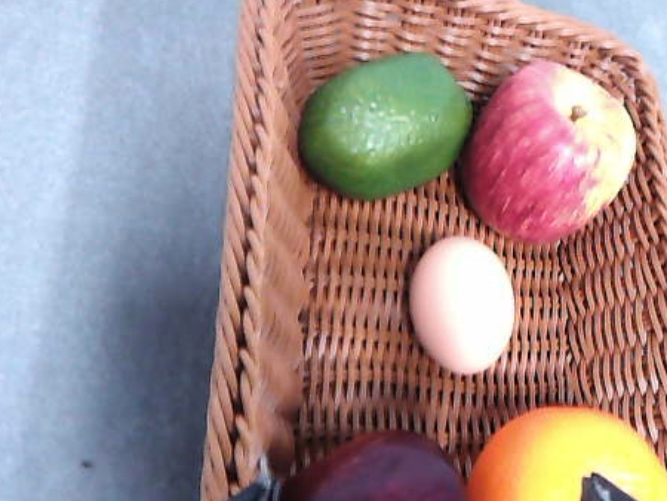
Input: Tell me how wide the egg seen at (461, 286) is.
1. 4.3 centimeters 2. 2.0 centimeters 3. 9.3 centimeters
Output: 1
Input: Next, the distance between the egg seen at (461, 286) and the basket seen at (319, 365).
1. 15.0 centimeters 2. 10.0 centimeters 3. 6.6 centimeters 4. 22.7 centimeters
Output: 3
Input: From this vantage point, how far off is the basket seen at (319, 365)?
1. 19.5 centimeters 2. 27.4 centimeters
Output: 2
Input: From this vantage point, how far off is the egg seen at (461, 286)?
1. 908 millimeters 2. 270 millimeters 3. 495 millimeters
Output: 2
